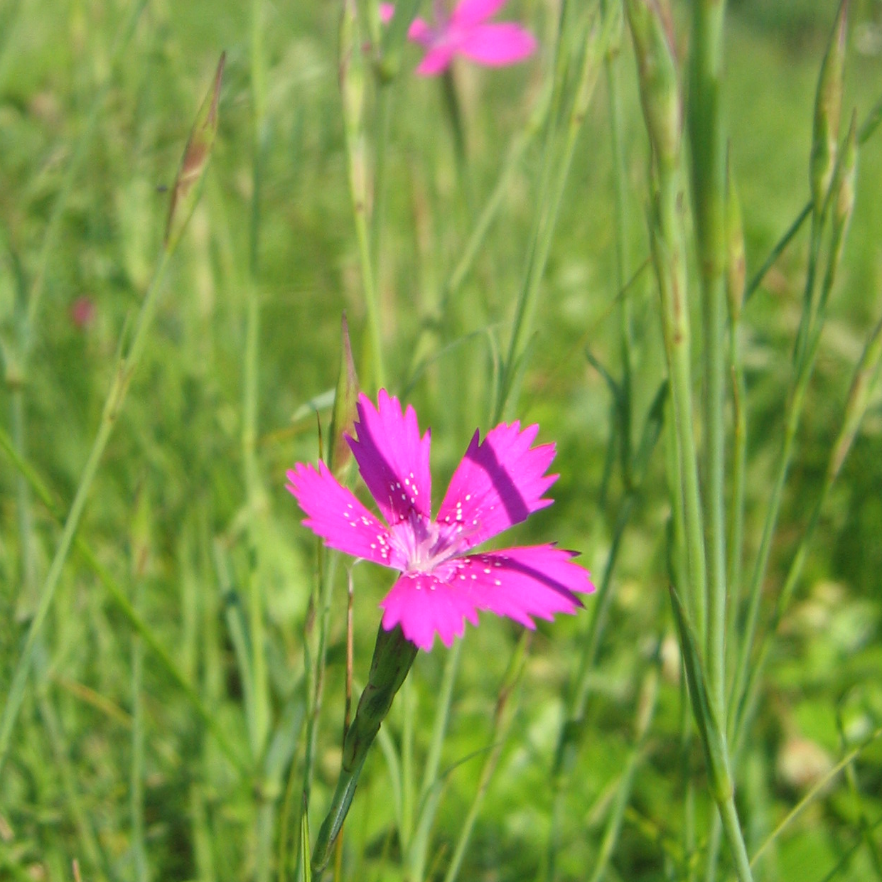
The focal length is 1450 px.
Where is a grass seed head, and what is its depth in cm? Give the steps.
Position in the image: (195, 159)
Edges: (168, 249), (223, 56)
Span in the image = √((223 - 168)² + (249 - 56)²) = 201 px
True span ≈ 1.9 cm
Distance from the camera = focal length × true span / span in the image = 1450 × 1.9 / 201 = 13.7 cm
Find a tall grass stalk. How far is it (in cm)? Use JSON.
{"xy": [35, 632], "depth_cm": 14.4}
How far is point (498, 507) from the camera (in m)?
0.139
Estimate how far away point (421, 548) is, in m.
0.144
